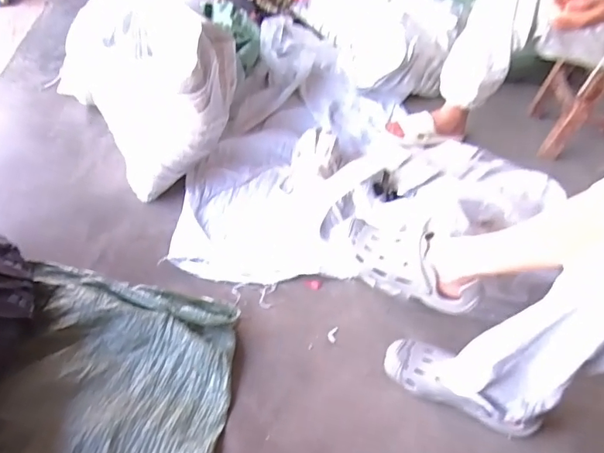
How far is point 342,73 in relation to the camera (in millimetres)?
1782

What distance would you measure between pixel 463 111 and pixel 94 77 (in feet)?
3.624

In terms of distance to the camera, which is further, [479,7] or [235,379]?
[479,7]

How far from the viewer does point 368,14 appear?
1.948 m

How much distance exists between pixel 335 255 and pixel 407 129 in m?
0.645

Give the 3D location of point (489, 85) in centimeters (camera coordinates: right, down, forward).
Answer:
(52.2, -40.2, 148.6)

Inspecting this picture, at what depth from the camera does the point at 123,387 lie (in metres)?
0.843

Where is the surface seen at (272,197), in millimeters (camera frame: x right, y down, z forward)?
(-84, -77, 1316)

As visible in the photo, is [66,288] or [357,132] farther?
[357,132]

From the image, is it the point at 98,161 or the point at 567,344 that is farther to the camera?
the point at 98,161

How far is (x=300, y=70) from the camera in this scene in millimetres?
1796

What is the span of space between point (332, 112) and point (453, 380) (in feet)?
3.610

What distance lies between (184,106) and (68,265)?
468 millimetres

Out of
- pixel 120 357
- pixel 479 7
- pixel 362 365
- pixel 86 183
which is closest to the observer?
pixel 120 357

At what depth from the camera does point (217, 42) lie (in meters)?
1.281

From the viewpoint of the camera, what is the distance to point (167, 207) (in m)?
1.211

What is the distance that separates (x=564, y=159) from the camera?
1795 mm

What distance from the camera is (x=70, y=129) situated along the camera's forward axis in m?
1.372

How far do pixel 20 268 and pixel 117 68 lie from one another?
0.590m

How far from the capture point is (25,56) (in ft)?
5.439

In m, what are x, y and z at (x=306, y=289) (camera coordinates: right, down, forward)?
(0.004, 0.140, 1.092)

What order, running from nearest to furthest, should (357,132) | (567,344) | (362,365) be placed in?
(567,344)
(362,365)
(357,132)

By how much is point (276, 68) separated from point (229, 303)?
1.039 meters
